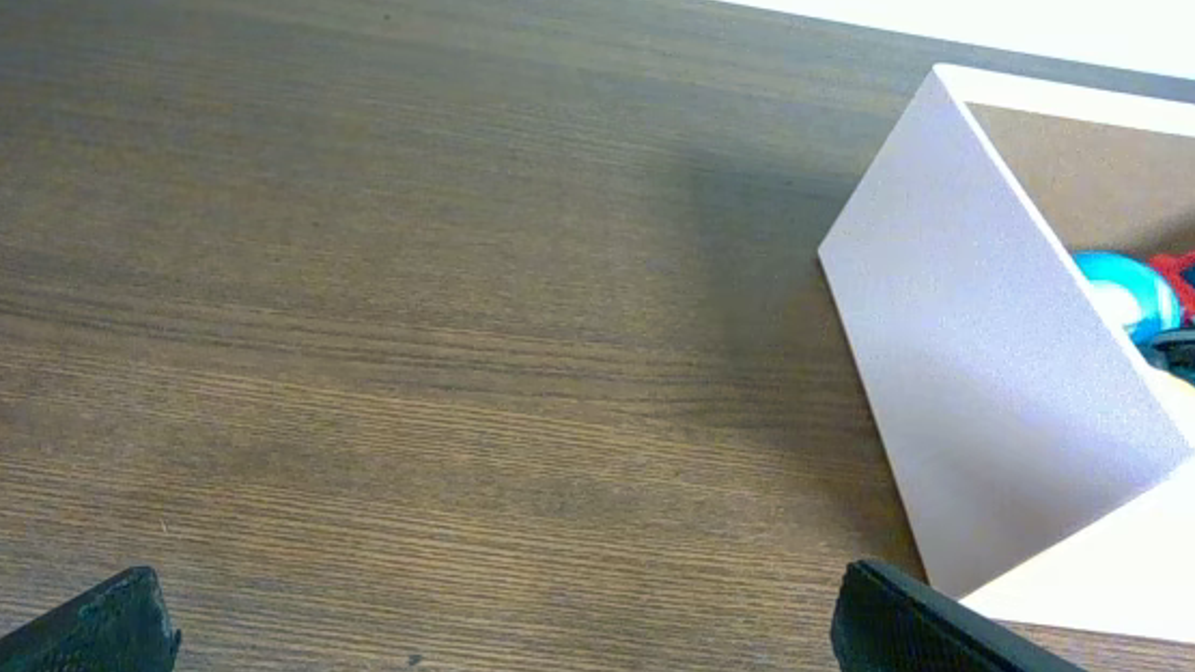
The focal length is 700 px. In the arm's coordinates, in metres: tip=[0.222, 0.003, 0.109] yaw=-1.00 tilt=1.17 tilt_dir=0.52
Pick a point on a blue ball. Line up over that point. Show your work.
Blue ball: at (1137, 302)
Going straight down, the gripper lands: below the image
Offset right in the image ≈ 0.257 m
Offset up in the image ≈ 0.157 m
Image right, in the arm's axes = (cos(yaw), sin(yaw)) = (cos(-1.00), sin(-1.00)) = (0.540, -0.841)
Image up, in the arm's axes = (-sin(yaw), cos(yaw)) = (0.841, 0.540)
Move = offset right × image right + offset up × image up = 0.257 × (0.540, -0.841) + 0.157 × (0.841, 0.540) = (0.271, -0.131) m
Goal = tip + move = (0.222, 0.003) + (0.271, -0.131) = (0.493, -0.128) m
Length of the move = √(0.271² + (-0.131)²) = 0.301 m
Lined up before moving (within 0.02 m)? 0.301 ≥ 0.02, so no
